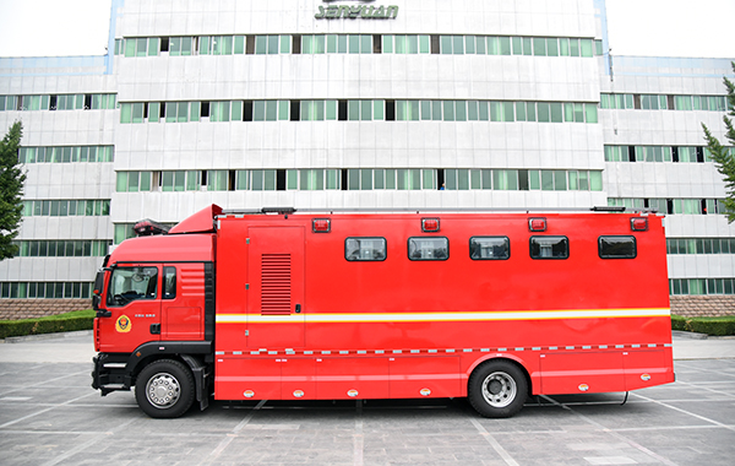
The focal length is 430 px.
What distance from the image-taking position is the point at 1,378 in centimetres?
1308

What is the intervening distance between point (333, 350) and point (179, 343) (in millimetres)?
3065

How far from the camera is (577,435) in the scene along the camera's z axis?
765cm

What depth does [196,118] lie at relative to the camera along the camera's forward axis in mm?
28219

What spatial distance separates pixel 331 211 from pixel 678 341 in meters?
21.3

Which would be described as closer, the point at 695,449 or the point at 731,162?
the point at 695,449

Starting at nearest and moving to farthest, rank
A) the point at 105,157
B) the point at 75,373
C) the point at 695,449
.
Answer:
the point at 695,449 < the point at 75,373 < the point at 105,157

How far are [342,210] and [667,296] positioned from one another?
22.3ft

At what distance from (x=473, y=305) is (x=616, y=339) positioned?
2965mm

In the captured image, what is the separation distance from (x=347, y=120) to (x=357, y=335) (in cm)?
2165

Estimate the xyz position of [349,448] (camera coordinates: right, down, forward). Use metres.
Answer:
(-0.29, 3.51, 7.07)

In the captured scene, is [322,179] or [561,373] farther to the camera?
[322,179]

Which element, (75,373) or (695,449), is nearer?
(695,449)

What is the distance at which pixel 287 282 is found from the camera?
8555mm

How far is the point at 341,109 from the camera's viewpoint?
1113 inches

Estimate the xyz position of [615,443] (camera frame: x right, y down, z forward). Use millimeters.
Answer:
(4156, 3520, 7270)

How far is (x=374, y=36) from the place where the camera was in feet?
93.7

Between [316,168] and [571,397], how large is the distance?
2089 centimetres

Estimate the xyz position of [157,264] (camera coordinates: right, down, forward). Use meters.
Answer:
(-4.30, 0.64, 8.88)

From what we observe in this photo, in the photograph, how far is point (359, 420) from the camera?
8.59 metres

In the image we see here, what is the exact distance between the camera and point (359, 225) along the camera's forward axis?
8664 mm

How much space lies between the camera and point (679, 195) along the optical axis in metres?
35.9

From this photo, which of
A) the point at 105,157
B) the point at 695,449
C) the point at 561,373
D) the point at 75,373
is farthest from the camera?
the point at 105,157
